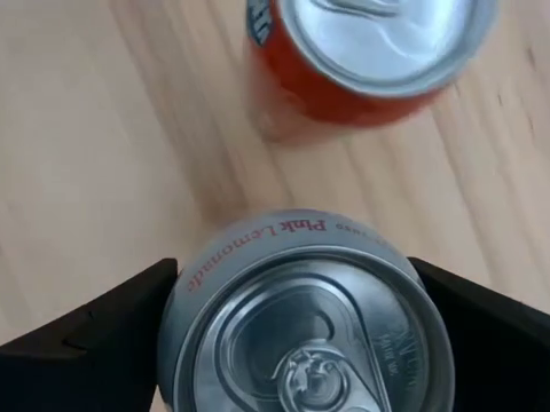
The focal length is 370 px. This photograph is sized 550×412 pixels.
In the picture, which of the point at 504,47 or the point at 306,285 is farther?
the point at 504,47

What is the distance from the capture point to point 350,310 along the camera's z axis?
0.07 m

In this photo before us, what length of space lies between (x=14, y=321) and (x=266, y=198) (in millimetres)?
158

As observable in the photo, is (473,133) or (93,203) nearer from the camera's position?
(93,203)

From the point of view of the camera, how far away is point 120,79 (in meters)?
0.20

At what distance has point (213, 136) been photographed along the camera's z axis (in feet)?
0.67

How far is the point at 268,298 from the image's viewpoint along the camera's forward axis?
0.07 metres

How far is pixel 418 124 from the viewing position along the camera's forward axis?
0.714ft

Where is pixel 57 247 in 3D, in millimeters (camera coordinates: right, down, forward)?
(-121, 23, 201)

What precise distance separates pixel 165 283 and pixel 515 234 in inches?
8.72

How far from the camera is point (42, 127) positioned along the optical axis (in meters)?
0.20

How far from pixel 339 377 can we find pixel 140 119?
176 mm

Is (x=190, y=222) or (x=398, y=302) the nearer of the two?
(x=398, y=302)

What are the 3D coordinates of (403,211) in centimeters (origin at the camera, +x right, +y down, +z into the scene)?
(7.5, 0.3, 22.1)

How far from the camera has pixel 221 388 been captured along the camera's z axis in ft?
0.22

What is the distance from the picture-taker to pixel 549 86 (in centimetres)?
22.4

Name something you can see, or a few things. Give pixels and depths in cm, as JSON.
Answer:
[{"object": "pink lemonade can", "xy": [303, 321], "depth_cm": 7.0}]

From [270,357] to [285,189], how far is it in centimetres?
14.8
